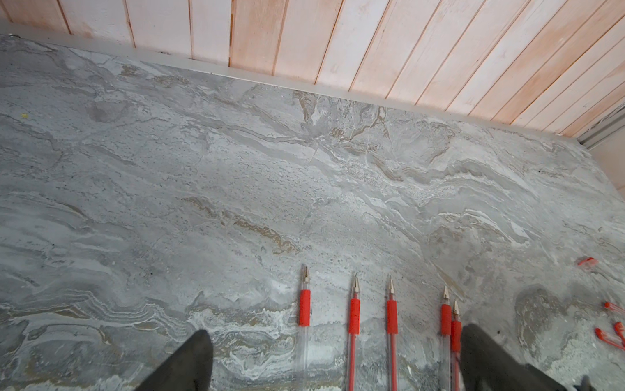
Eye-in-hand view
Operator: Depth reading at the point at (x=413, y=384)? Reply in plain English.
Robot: In camera coordinates, the point at (x=413, y=384) has a depth of 10.4 in.
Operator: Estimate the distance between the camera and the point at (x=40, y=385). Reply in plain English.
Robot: The camera sees the point at (x=40, y=385) at a depth of 8.0 in.
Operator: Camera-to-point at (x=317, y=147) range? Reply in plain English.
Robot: In camera coordinates, the point at (x=317, y=147) has a depth of 14.4 in.
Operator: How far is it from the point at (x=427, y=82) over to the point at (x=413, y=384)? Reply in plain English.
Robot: The distance separating the point at (x=427, y=82) and the point at (x=413, y=384) is roughly 17.1 in.
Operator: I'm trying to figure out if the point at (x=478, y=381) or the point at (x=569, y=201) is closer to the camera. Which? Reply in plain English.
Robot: Comparing how far the point at (x=478, y=381) and the point at (x=569, y=201) are from the camera, the nearer is the point at (x=478, y=381).
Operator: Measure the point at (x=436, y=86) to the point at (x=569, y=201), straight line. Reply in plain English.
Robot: Taking depth into account, the point at (x=436, y=86) and the point at (x=569, y=201) are 13.0 in apart.
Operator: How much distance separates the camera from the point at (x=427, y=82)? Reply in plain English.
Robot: Relative to the camera, the point at (x=427, y=82) sits at a depth of 18.9 in.
